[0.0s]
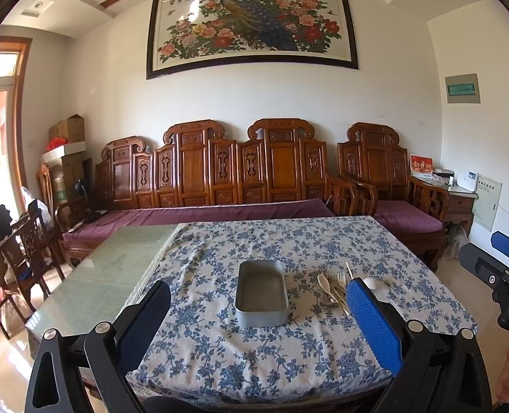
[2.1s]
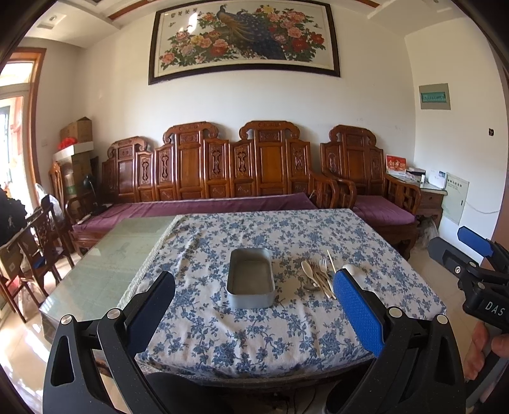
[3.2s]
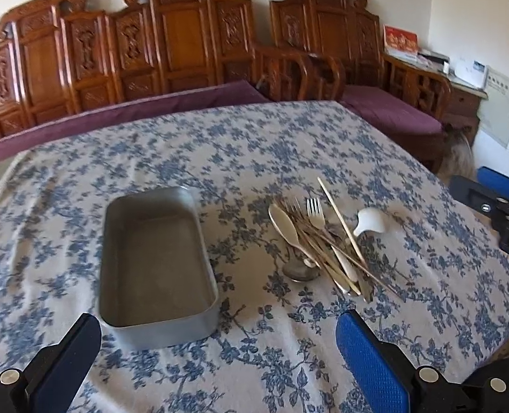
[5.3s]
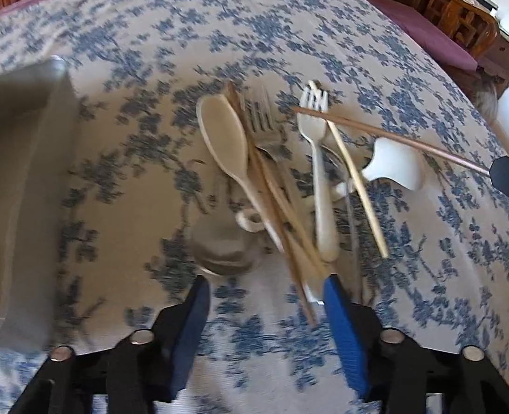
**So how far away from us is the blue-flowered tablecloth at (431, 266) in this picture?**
19 centimetres

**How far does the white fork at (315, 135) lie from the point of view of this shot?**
23 centimetres

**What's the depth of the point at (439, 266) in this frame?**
19 centimetres

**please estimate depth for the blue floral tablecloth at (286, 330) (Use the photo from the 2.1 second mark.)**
40 centimetres

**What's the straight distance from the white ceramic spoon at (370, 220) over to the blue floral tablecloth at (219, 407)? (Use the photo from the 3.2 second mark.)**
32 centimetres

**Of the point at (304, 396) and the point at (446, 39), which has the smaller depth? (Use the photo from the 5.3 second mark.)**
the point at (304, 396)

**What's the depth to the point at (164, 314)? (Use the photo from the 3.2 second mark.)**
30 centimetres

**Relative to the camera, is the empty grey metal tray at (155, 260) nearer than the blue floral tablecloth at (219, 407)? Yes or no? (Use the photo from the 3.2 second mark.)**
no

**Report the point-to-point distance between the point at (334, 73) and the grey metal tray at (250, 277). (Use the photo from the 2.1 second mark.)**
190 centimetres

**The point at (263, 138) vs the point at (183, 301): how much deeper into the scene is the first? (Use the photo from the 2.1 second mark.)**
111 centimetres

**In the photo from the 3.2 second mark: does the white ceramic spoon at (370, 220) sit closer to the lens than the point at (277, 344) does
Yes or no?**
no

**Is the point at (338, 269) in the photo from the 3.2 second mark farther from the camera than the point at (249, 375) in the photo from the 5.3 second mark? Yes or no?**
yes

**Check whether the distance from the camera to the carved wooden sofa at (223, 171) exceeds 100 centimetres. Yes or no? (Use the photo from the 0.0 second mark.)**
yes

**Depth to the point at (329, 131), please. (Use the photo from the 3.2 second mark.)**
70 centimetres

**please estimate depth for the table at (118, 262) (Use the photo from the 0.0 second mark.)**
72 centimetres

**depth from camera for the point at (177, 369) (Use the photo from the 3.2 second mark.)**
25 centimetres

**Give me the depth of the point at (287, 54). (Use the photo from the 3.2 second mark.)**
97 centimetres

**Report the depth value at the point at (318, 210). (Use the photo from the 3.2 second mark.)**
45 centimetres

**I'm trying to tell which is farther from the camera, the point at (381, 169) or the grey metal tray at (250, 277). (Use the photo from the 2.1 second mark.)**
the point at (381, 169)

